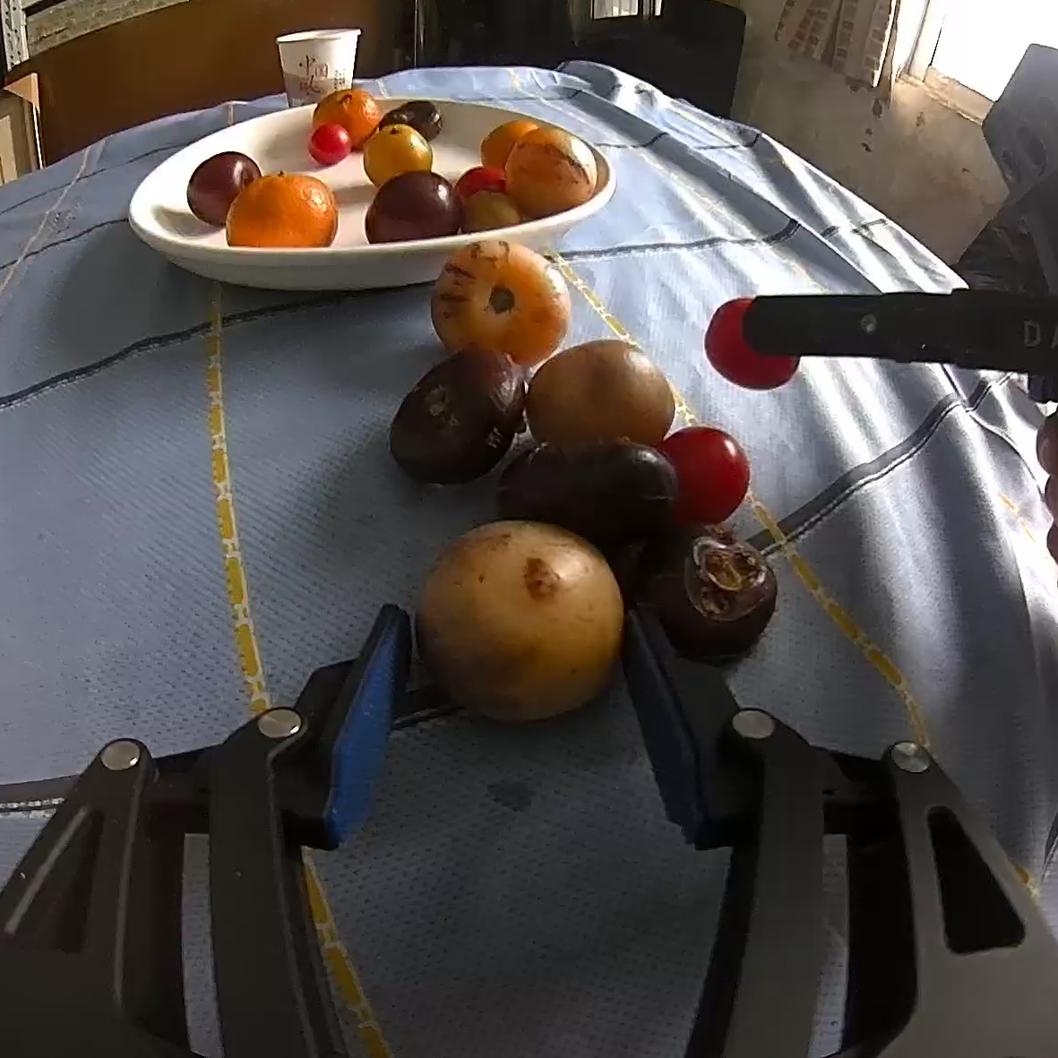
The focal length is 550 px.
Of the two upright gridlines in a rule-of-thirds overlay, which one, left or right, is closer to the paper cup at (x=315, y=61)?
left
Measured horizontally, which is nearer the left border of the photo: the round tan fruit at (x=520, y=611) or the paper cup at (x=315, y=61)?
the paper cup
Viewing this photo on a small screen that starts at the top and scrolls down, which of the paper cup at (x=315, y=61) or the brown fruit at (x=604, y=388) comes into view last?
the brown fruit
